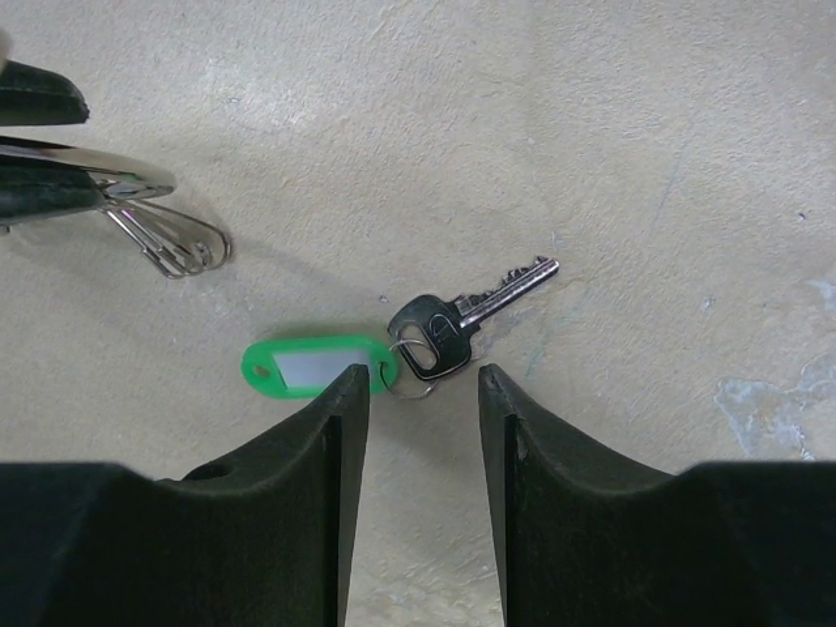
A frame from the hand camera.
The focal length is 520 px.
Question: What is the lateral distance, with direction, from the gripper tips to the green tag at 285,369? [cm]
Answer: 4.2 centimeters to the left.

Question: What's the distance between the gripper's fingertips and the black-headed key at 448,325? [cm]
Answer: About 1.6 centimeters.

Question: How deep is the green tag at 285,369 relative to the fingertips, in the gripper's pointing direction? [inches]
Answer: 0.2 inches.

